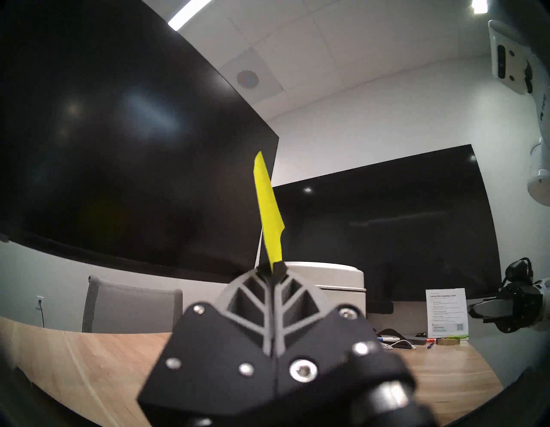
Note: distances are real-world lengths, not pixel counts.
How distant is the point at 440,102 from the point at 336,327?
2.156 meters

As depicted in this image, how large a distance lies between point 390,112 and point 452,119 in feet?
1.693

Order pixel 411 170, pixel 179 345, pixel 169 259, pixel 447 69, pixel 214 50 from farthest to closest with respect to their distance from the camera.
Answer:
pixel 214 50 > pixel 447 69 > pixel 411 170 > pixel 169 259 > pixel 179 345

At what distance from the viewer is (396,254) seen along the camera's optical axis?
124.2 centimetres

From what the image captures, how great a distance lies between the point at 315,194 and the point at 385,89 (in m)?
1.257

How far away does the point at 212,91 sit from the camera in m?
0.343

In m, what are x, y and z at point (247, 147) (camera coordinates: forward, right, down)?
(0.417, -0.053, -0.131)

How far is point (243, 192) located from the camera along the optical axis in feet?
1.342

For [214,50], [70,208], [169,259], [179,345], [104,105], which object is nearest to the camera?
[179,345]

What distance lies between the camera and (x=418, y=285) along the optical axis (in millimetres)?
1122

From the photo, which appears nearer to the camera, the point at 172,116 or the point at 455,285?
the point at 172,116

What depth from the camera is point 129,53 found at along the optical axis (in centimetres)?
22.2

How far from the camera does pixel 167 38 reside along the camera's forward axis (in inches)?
10.46

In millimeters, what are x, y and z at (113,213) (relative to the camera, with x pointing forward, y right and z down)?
(223, -186, 2)

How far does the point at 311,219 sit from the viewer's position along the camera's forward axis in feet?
5.429

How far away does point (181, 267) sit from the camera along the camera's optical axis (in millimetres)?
295

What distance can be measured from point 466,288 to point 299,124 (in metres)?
2.077

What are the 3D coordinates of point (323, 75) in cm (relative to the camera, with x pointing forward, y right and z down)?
(201.9, 51.0, -141.1)

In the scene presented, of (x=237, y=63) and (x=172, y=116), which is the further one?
(x=237, y=63)

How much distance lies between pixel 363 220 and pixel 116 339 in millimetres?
1463

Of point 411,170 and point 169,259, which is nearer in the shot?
point 169,259

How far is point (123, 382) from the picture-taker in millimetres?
319

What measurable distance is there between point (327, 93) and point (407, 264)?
1945 mm
